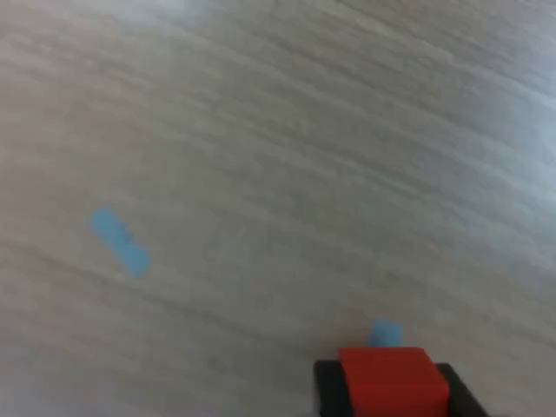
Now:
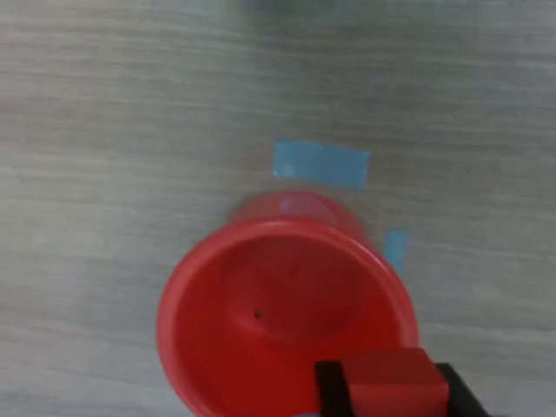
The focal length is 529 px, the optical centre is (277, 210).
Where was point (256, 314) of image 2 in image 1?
out of view
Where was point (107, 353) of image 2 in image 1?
out of view
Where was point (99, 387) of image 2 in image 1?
out of view
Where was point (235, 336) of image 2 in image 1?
out of view
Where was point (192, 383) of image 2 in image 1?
out of view
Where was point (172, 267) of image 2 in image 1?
out of view
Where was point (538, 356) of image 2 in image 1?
out of view
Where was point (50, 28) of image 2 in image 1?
out of view
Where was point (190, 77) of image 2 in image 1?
out of view
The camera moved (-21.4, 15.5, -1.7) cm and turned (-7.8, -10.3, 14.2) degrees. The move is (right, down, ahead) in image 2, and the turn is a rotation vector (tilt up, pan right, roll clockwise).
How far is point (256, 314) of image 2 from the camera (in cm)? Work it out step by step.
Same point in image 1: out of view, so can't triangulate
Depth by eye ≈ 26.6 cm
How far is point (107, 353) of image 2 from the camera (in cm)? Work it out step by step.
Same point in image 1: out of view, so can't triangulate
Depth by eye ≈ 28.6 cm
